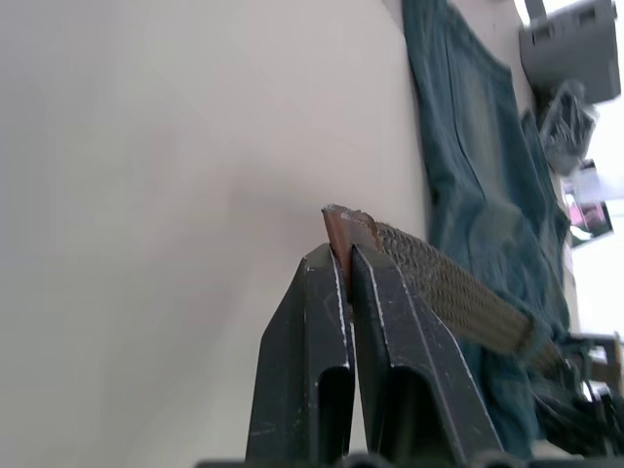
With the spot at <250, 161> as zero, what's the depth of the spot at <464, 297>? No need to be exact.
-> 0.03 m
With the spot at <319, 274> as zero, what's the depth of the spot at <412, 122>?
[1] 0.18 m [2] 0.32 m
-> [1] 0.18 m
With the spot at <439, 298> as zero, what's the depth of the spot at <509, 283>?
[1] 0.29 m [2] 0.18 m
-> [2] 0.18 m
